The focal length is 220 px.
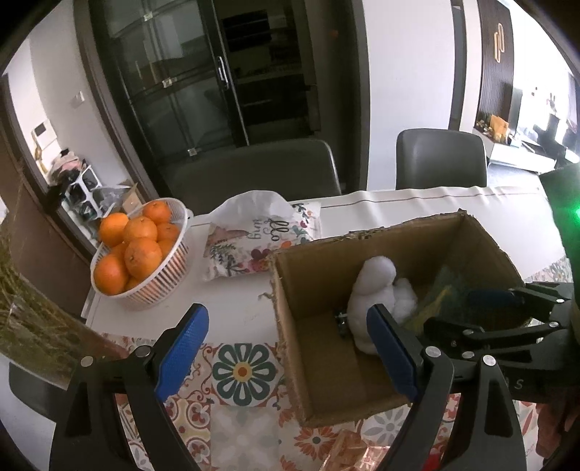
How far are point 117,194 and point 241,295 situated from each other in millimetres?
1407

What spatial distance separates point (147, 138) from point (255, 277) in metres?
1.402

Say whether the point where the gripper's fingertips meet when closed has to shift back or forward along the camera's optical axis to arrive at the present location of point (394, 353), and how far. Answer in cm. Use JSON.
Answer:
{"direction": "back", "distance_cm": 5.2}

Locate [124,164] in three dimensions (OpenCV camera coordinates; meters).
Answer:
(-1.101, -0.556, 1.135)

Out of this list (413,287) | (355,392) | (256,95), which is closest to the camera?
(355,392)

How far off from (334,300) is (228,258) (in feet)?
0.572

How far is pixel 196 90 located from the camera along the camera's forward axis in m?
0.969

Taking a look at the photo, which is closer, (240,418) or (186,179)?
(240,418)

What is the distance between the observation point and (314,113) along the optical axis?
126.6 centimetres

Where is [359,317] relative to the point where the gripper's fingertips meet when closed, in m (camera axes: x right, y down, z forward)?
(0.080, 0.044, 0.099)

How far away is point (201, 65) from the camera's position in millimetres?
852

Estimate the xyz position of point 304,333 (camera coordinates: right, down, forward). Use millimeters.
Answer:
(23, 116, 282)

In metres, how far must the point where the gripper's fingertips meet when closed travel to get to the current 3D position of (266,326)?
0.198

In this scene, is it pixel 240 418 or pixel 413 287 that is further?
pixel 413 287

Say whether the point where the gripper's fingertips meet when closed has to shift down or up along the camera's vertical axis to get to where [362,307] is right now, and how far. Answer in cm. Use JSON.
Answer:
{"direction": "down", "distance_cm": 3.2}

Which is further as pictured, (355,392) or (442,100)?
(442,100)

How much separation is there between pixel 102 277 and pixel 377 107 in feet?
4.482

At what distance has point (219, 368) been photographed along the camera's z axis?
273 mm

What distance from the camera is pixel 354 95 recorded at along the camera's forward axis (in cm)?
102.8

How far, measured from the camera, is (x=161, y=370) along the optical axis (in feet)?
0.206

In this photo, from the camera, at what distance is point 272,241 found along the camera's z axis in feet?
1.102

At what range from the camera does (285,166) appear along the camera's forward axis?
45.1 centimetres

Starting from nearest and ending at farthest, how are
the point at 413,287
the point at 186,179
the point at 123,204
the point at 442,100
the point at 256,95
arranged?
the point at 413,287
the point at 186,179
the point at 442,100
the point at 123,204
the point at 256,95

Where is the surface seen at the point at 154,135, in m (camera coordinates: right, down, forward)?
(-0.868, -0.729, 1.139)

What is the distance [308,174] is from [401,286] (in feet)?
1.003

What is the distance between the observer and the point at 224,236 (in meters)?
0.355

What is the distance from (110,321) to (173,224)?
25.8 centimetres
